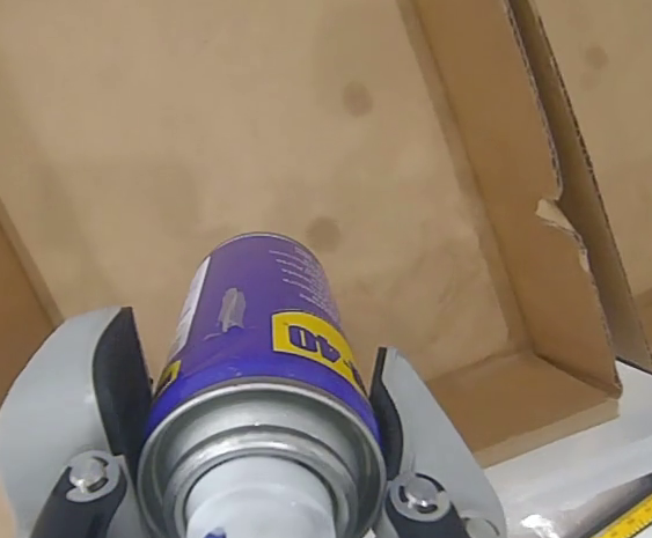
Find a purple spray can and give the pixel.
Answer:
(259,348)

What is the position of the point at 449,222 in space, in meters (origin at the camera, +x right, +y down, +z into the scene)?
(0.054, -0.019, 0.256)

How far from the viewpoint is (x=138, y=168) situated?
24.6cm

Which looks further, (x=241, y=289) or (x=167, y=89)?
(x=167, y=89)

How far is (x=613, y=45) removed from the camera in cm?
25.6

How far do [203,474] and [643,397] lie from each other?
0.175 metres

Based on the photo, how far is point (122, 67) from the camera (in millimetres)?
243

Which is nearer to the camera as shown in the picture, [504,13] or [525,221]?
[504,13]

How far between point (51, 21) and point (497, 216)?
0.683ft

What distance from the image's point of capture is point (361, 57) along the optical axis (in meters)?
0.249

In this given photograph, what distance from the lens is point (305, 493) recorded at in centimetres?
8.6

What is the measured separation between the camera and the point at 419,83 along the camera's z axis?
25.1 centimetres

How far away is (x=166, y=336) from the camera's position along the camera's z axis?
0.253 metres

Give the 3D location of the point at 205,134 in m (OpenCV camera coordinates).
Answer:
(-0.053, -0.058, 0.247)

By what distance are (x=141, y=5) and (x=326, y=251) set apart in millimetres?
131

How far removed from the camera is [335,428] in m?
0.095

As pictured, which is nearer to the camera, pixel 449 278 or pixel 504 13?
pixel 504 13

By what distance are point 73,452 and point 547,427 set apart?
16.3 centimetres
